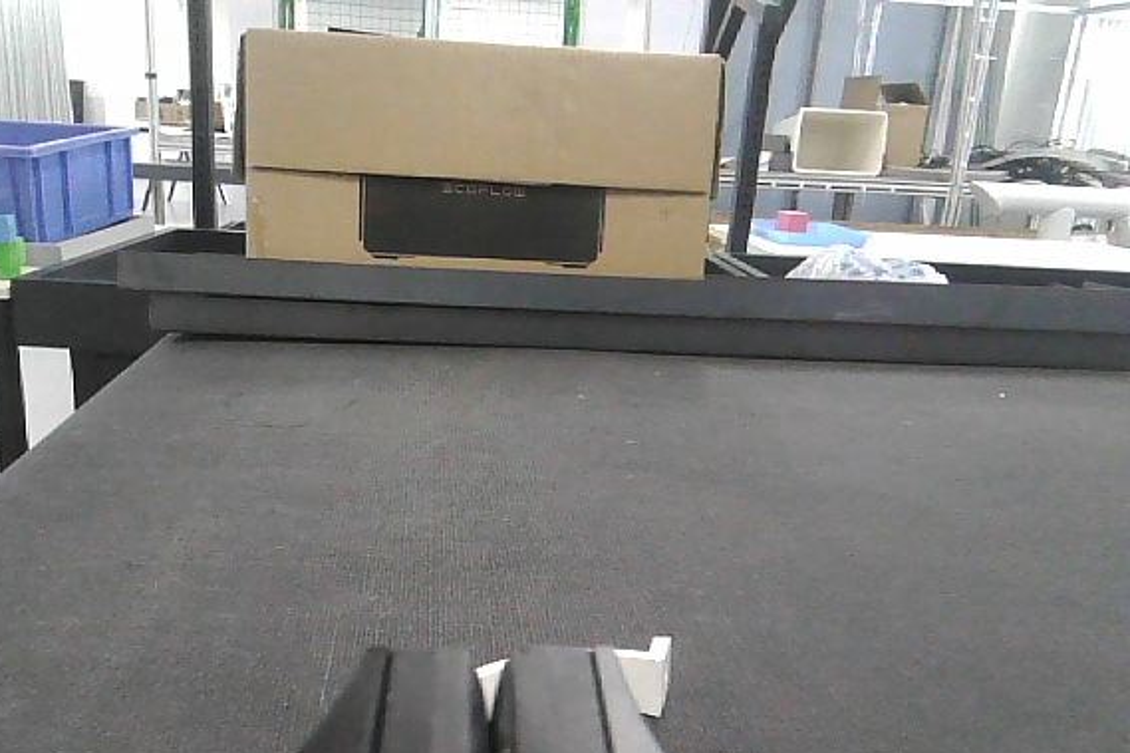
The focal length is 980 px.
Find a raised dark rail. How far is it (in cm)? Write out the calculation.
Location: (654, 306)
Edges: (623, 349), (626, 278)
Size in the image = sqrt((626 - 623)^2 + (349 - 278)^2) = 71 px
Real size: about 7.2 cm
Distance = focal length * real size / size in the image = 980 * 7.2 / 71 = 99.4 cm
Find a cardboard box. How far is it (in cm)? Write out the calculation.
Location: (477, 150)
Edges: (246, 143), (716, 166)
Size in the image = sqrt((716 - 246)^2 + (166 - 143)^2) = 471 px
Real size: about 45.1 cm
Distance = focal length * real size / size in the image = 980 * 45.1 / 471 = 93.8 cm
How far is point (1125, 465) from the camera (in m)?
0.72
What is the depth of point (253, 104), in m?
0.92
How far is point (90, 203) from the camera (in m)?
1.59
